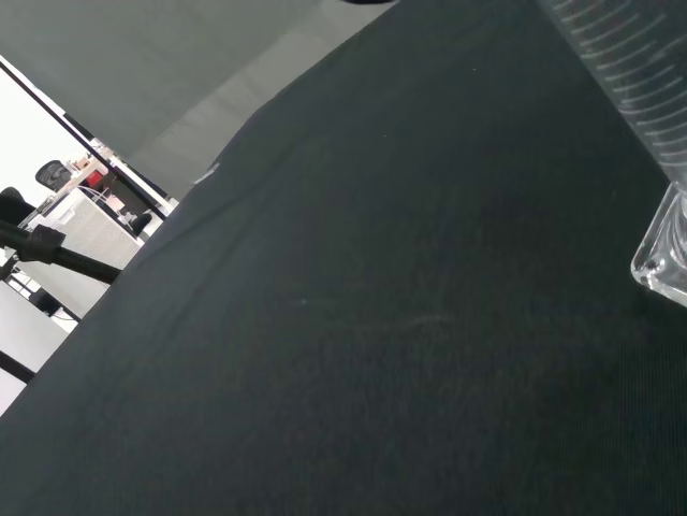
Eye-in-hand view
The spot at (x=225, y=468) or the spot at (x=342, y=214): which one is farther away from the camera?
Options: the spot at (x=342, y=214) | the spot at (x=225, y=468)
the spot at (x=342, y=214)
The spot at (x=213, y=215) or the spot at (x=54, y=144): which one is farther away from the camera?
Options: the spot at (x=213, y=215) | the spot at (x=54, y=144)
the spot at (x=54, y=144)
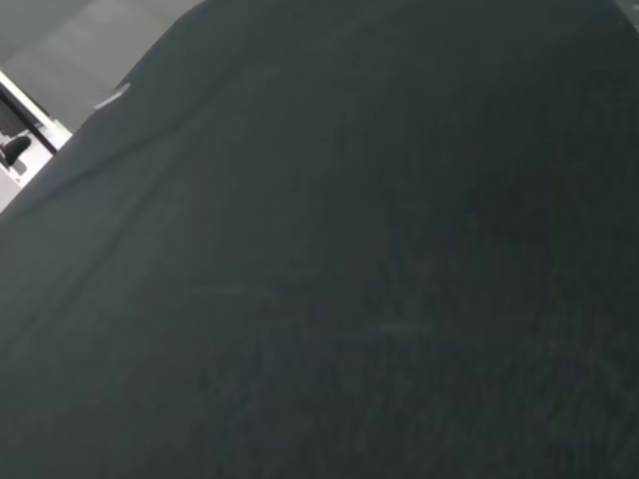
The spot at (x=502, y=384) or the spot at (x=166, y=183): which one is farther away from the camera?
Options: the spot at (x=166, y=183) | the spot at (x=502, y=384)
the spot at (x=166, y=183)
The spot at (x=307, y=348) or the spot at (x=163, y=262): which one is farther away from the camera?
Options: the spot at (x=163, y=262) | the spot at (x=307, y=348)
the spot at (x=163, y=262)
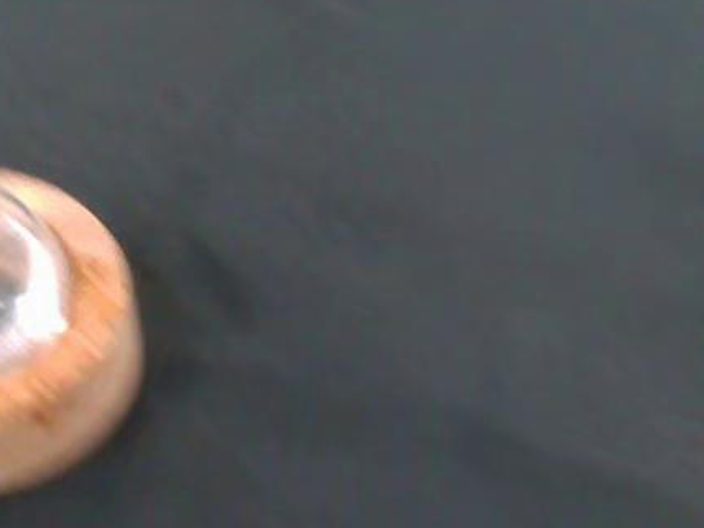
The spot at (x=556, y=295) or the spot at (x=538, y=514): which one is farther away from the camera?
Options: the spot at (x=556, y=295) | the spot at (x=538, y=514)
the spot at (x=556, y=295)
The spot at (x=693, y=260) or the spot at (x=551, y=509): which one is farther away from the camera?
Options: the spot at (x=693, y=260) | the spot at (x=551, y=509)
the spot at (x=693, y=260)
